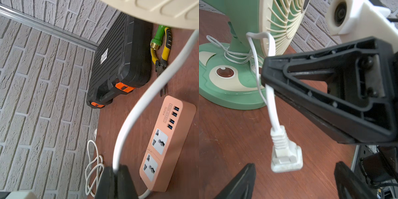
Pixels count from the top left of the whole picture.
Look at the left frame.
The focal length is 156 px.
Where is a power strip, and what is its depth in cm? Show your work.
Pixel: (166, 143)
Edges: (149, 189), (181, 100)
Size in the image = sqrt((181 - 149)^2 + (189 - 100)^2) = 95 px
Actual size ≈ 15.8 cm
Distance from the camera = focal length * actual size / size in the image = 156 * 15.8 / 95 = 25.9 cm
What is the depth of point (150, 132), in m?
0.364
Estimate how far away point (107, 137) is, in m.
0.581
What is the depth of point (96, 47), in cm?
85.1
